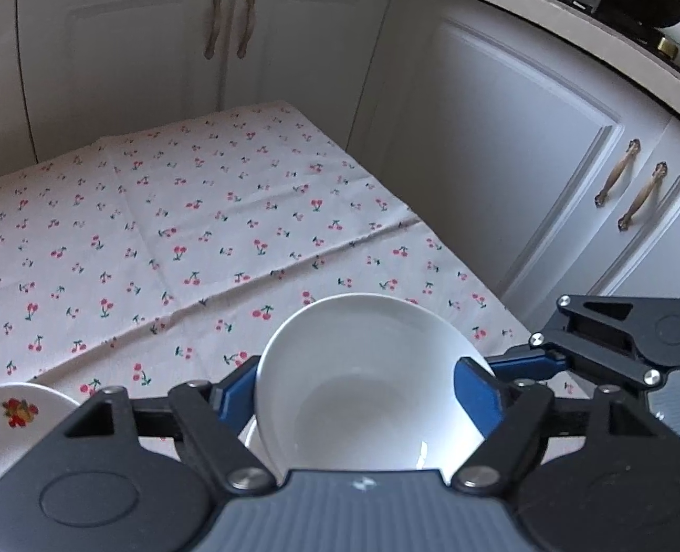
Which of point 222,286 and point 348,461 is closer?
point 348,461

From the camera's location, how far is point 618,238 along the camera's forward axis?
545 mm

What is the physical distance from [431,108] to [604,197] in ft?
1.357

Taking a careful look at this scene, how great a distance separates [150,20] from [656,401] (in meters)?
0.748

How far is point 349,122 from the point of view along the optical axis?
3.179ft

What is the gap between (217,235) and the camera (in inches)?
13.98

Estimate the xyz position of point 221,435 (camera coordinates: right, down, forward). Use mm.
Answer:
(-25, 34, 76)

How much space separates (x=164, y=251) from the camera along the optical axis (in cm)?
33.1

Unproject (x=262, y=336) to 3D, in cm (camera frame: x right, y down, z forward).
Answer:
(-6.0, 4.6, 29.6)

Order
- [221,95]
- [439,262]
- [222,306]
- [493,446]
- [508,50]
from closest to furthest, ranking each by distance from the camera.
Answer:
[493,446] < [222,306] < [439,262] < [508,50] < [221,95]

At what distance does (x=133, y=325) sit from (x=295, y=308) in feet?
0.443

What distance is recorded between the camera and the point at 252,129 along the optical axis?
1.592 feet

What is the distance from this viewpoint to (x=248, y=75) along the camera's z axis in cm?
69.0

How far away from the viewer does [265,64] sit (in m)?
0.694

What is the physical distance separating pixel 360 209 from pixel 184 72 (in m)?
0.472

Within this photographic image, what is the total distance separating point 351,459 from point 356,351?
50 millimetres

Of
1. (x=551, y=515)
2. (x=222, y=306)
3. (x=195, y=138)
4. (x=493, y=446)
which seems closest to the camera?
(x=551, y=515)

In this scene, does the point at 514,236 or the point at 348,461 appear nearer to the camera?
the point at 348,461

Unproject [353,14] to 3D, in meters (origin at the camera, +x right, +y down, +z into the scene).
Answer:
(0.021, -0.566, 0.711)

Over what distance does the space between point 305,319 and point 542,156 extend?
645 mm

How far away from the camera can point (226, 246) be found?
0.348 meters

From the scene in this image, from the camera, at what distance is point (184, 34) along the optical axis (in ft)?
1.800
